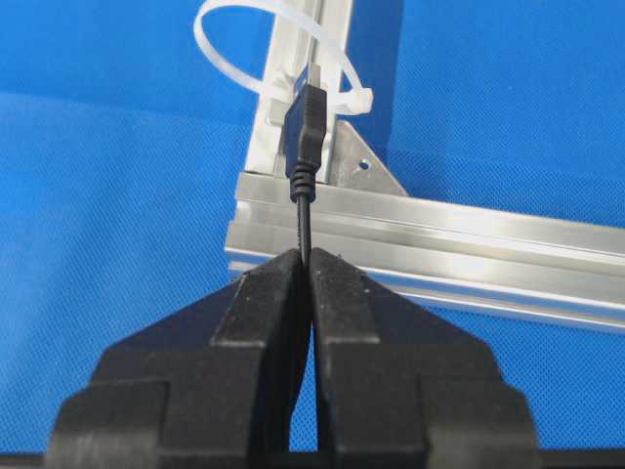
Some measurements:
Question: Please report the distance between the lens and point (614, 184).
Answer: 26.1 cm

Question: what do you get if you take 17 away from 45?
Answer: taking 17 away from 45 leaves 28.

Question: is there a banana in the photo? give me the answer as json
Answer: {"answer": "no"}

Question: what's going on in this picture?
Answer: a dark gripper is reaching toward a silver metal frame with a curved white strip near its corner, all on a blue surface.

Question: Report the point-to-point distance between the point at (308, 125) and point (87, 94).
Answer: 14.4 cm

